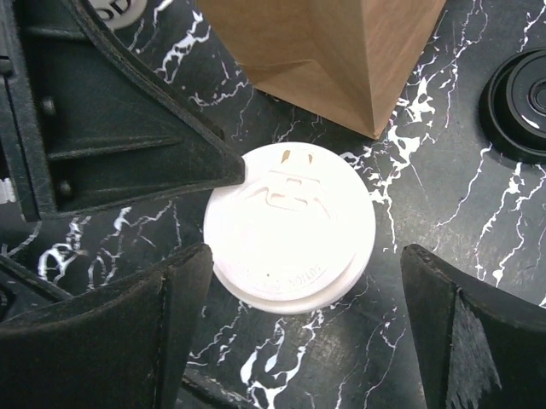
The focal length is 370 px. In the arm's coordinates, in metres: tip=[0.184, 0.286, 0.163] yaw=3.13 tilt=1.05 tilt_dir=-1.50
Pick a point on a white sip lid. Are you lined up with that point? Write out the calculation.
White sip lid: at (291, 221)
Going straight down, the gripper lands at: (315, 255)
Error right in the image ~ -0.012 m
Error up in the image ~ 0.017 m
Image right, in the arm's axes = (cos(yaw), sin(yaw)) = (cos(3.13), sin(3.13)) = (-1.000, 0.012)
Image up, in the arm's axes = (-sin(yaw), cos(yaw)) = (-0.012, -1.000)
Move = error right * image right + error up * image up = -0.012 * (-1.000, 0.012) + 0.017 * (-0.012, -1.000) = (0.012, -0.017) m
New position = tip + move = (0.184, 0.286) + (0.012, -0.017) = (0.196, 0.269) m
Distance to move = sqrt(0.012**2 + (-0.017)**2) = 0.021 m
Lined up (within 0.02 m)? 0.021 >= 0.02, so no
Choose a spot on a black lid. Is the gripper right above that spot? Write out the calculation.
Black lid: at (544, 98)
Going straight down, the gripper lands at: (315, 255)
Error right in the image ~ 0.157 m
Error up in the image ~ 0.118 m
Image right, in the arm's axes = (cos(yaw), sin(yaw)) = (cos(3.13), sin(3.13)) = (-1.000, 0.012)
Image up, in the arm's axes = (-sin(yaw), cos(yaw)) = (-0.012, -1.000)
Move = error right * image right + error up * image up = 0.157 * (-1.000, 0.012) + 0.118 * (-0.012, -1.000) = (-0.158, -0.116) m
New position = tip + move = (0.184, 0.286) + (-0.158, -0.116) = (0.026, 0.170) m
Distance to move = sqrt((-0.158)**2 + (-0.116)**2) = 0.196 m
Lined up (within 0.02 m)? 0.196 >= 0.02, so no
